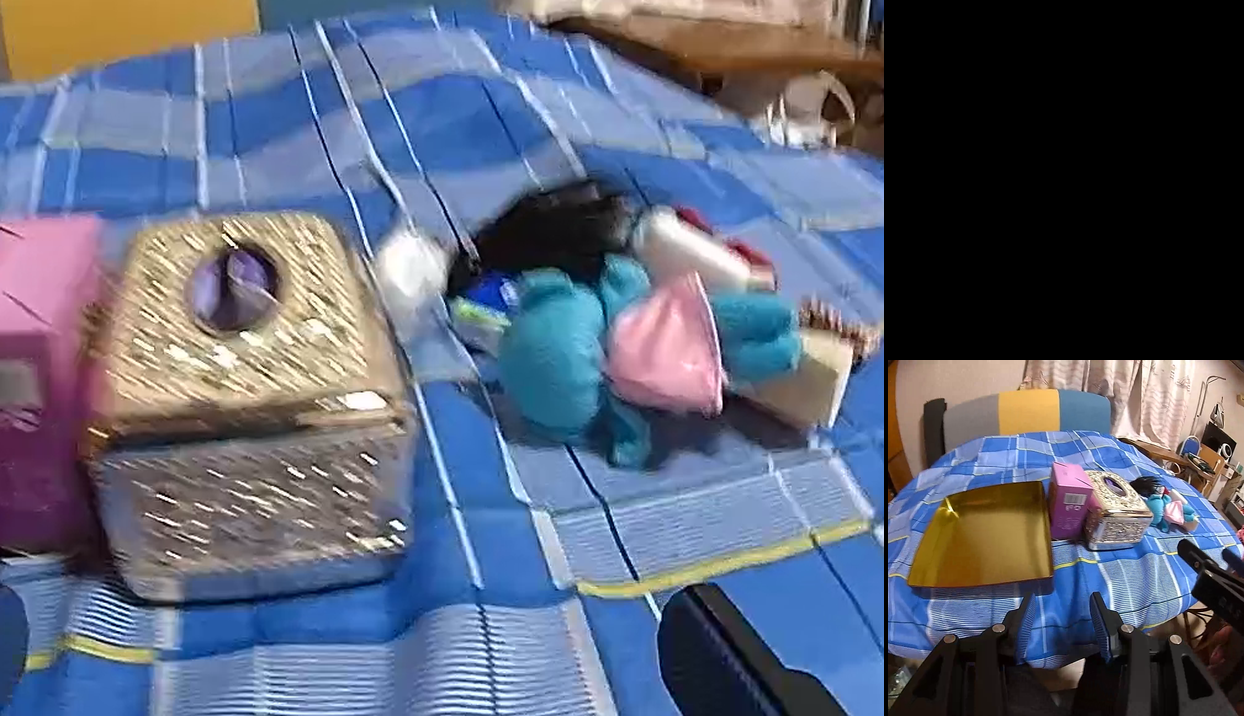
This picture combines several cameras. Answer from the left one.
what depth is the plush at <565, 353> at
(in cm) Close to 36.6 cm.
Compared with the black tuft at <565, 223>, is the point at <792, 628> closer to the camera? yes
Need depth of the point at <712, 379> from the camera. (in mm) Depth: 340 mm.
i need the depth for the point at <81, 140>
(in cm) Depth: 71.7 cm.
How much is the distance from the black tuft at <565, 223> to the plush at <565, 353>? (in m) Best guess: 0.152 m.
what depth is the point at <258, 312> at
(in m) Approximately 0.293 m.
